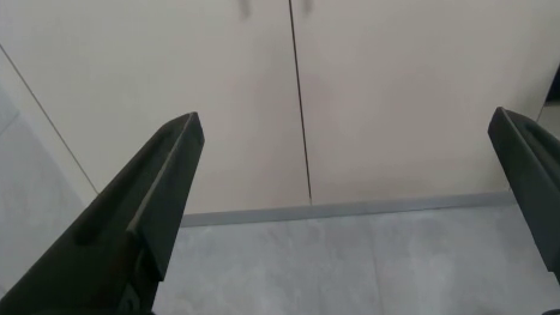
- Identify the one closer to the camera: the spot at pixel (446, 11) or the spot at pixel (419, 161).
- The spot at pixel (446, 11)
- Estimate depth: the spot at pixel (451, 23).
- 51.9 centimeters
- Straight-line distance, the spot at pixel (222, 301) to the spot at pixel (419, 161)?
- 46.4 centimeters
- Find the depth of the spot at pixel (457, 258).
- 78.8 centimeters
